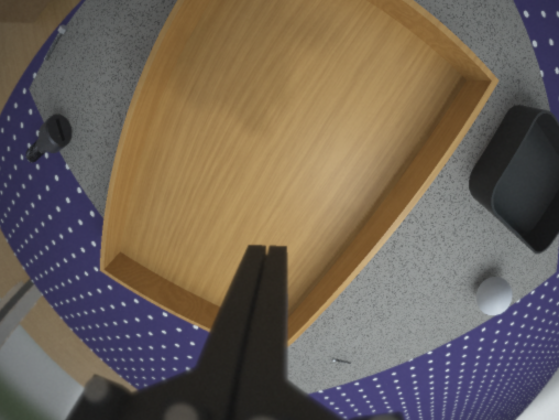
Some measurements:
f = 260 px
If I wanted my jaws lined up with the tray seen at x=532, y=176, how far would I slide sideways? Right by 21.2 centimetres
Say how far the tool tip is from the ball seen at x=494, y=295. Roughly 23.1 centimetres
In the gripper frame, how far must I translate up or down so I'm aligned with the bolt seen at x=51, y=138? Up by 4.7 centimetres
